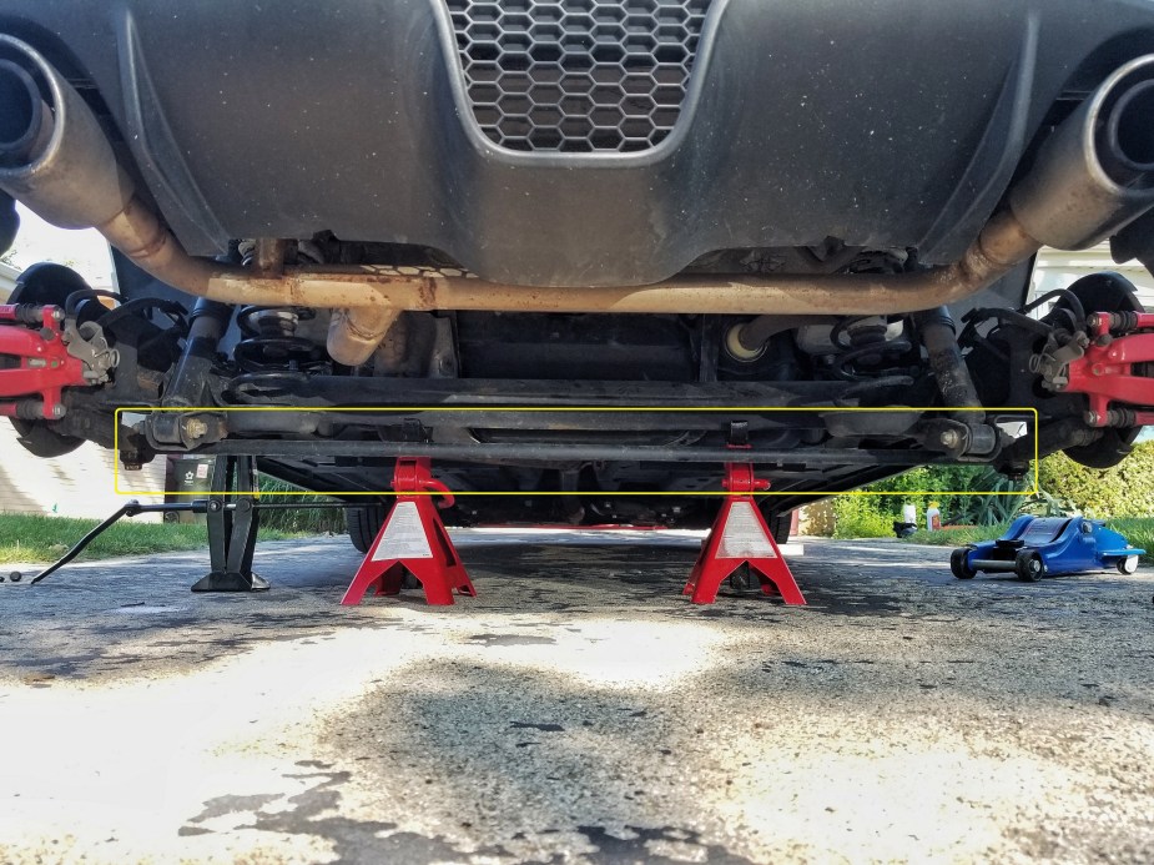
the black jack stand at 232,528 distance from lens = 2.1 m
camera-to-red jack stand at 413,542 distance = 1.9 m
